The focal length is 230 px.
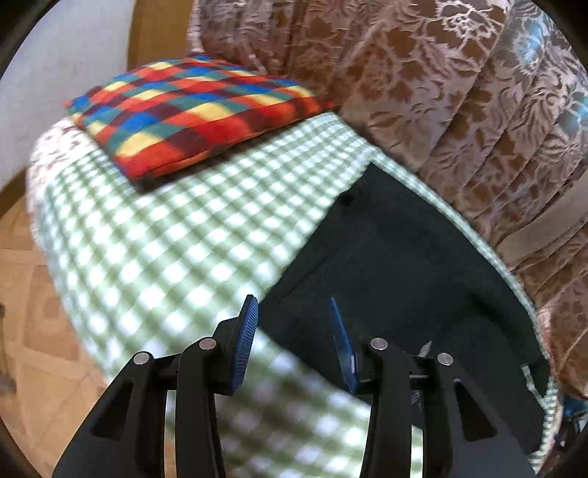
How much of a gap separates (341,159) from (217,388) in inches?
15.94

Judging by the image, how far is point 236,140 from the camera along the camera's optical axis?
10.60 inches

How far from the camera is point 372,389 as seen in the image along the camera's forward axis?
0.060 metres

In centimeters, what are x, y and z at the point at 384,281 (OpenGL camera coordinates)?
(10.3, -4.0, -24.5)

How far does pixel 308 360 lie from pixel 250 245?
12.1 centimetres

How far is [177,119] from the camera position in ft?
0.765

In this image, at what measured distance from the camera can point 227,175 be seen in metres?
0.272

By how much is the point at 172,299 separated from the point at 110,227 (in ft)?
0.344

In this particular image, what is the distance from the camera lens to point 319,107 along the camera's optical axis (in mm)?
412

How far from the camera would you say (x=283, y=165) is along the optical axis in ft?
1.056

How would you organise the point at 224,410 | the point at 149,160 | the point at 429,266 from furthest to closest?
the point at 429,266 → the point at 149,160 → the point at 224,410

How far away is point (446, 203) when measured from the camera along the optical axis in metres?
0.454

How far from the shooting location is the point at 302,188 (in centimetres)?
31.0

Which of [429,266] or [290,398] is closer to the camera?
[290,398]

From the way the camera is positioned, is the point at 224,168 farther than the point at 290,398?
Yes

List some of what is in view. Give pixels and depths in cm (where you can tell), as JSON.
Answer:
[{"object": "multicoloured plaid fleece cushion", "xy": [191, 114], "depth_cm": 24.4}, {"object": "pale grey wall", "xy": [65, 55]}, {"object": "green-and-white checked cloth cover", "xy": [175, 228], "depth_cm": 20.0}]

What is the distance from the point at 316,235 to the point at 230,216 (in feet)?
0.320

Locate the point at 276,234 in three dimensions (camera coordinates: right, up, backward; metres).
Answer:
(-0.020, 0.013, -0.244)
